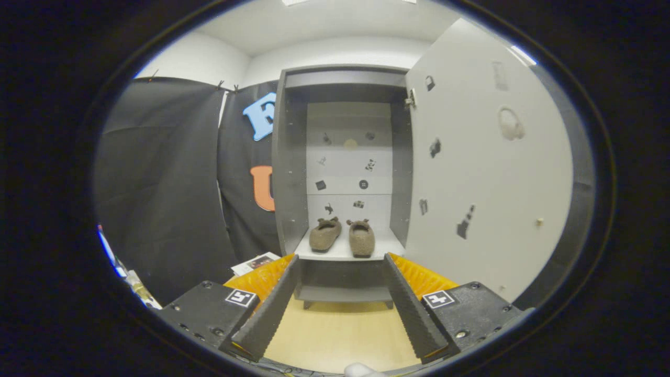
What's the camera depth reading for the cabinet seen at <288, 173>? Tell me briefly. Estimated at 47.3 centimetres.
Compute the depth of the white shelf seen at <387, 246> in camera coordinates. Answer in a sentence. I'd say 50.4 centimetres.
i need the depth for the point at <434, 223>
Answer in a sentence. I'd say 28.9 centimetres.
